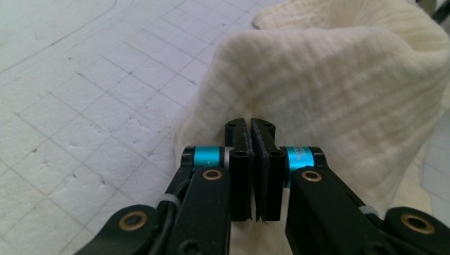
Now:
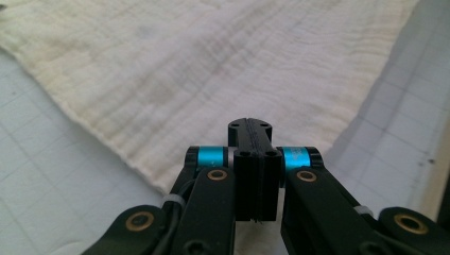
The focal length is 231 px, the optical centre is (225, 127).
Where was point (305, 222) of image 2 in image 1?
on the gripper
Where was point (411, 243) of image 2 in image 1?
on the gripper
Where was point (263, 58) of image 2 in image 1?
hidden
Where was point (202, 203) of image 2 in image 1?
on the gripper
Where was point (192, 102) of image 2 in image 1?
hidden
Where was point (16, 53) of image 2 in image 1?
out of view
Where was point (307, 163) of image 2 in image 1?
on the gripper
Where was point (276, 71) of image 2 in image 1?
hidden
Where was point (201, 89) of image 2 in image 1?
hidden
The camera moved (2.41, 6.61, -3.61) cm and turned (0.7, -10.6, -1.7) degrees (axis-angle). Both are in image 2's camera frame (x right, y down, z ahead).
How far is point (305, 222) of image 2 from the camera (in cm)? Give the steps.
In image 1: it moves with the camera, so can't triangulate
Depth by eye ~ 6.0 cm
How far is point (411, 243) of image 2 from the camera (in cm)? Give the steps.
In image 1: it moves with the camera, so can't triangulate
Depth by eye ~ 5.0 cm
